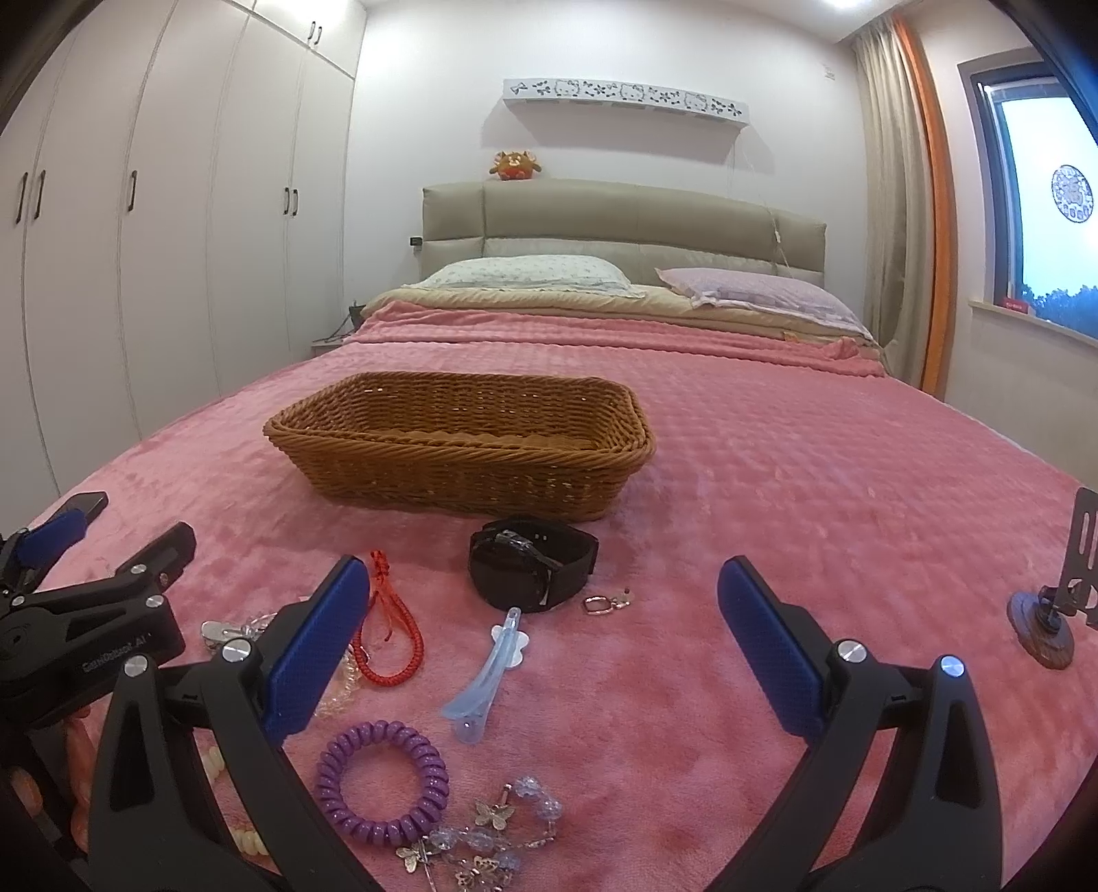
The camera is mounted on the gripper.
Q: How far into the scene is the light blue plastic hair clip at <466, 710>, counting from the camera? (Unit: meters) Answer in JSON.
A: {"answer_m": 0.137}
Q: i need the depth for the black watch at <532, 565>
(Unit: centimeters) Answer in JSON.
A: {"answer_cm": 20.2}
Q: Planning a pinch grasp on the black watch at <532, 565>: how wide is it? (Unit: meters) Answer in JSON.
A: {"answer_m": 0.066}
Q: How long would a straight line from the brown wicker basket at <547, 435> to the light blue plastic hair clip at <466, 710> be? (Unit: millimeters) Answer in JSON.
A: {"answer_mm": 290}
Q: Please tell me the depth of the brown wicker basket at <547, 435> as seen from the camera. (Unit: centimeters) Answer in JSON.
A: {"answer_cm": 40.3}
